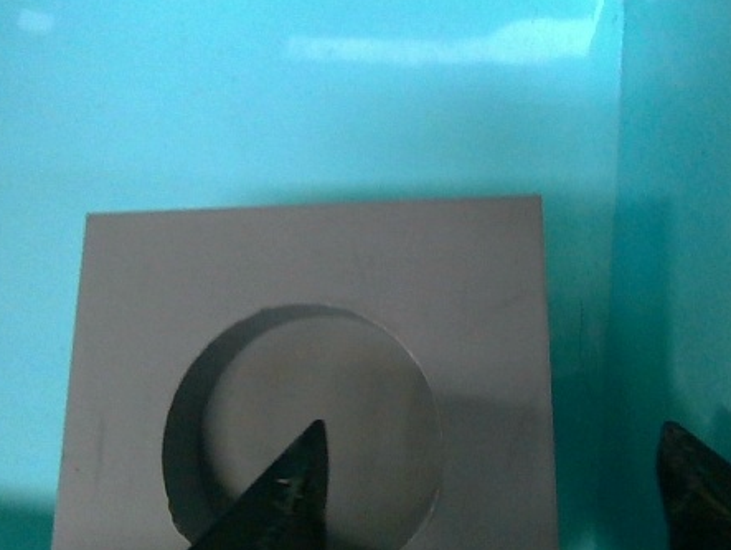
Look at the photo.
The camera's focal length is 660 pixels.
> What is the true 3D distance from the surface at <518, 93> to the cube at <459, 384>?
13 cm
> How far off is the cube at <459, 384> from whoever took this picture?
11 cm
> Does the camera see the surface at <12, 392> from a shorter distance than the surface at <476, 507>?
Nope
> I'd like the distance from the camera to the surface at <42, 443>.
21 cm
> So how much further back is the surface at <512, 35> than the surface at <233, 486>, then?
9 cm
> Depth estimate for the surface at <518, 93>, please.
21 cm
